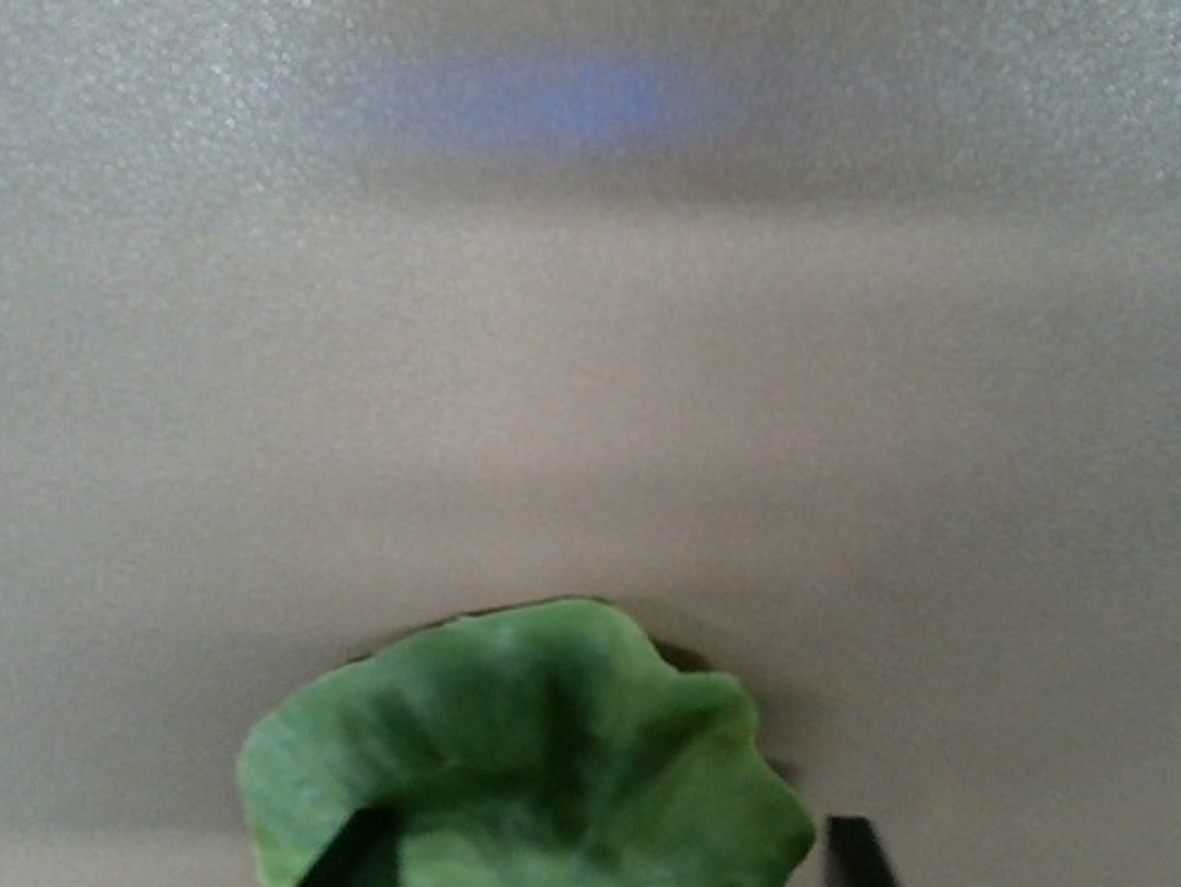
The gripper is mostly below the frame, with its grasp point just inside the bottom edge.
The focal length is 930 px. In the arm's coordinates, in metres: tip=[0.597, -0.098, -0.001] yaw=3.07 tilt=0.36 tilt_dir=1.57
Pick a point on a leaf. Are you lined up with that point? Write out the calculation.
Leaf: at (601, 833)
Where the gripper would land: (611, 877)
Gap right in the picture ≈ -0.001 m
Gap up in the picture ≈ 0.021 m
Picture right, in the arm's axes = (cos(yaw), sin(yaw)) = (cos(3.07), sin(3.07)) = (-0.997, 0.072)
Picture up, in the arm's axes = (-sin(yaw), cos(yaw)) = (-0.072, -0.997)
Move = gap right × picture right + gap up × picture up = -0.001 × (-0.997, 0.072) + 0.021 × (-0.072, -0.997) = (-0.001, -0.021) m
New position = tip + move = (0.597, -0.098) + (-0.001, -0.021) = (0.596, -0.119) m
Distance to move = √((-0.001)² + (-0.021)²) = 0.021 m
Lined up (within 0.02 m)? 0.021 ≥ 0.02, so no
